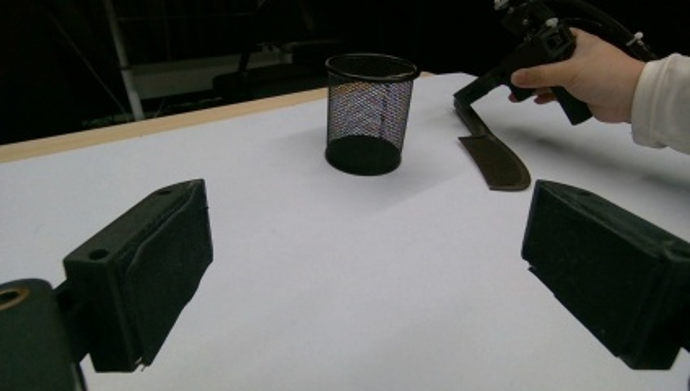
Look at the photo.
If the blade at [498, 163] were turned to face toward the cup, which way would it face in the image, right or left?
left
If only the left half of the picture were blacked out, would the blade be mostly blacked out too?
no
